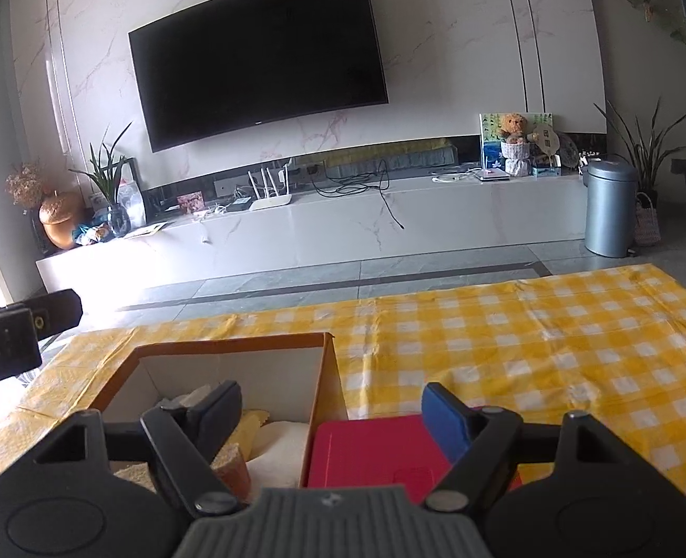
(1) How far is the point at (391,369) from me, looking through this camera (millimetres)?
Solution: 436 millimetres
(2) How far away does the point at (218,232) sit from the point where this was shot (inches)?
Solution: 68.7 inches
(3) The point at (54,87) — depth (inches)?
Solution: 65.7 inches
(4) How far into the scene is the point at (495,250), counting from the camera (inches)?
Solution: 64.5 inches
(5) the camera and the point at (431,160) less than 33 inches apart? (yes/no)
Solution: No
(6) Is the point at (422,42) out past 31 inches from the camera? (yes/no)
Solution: Yes
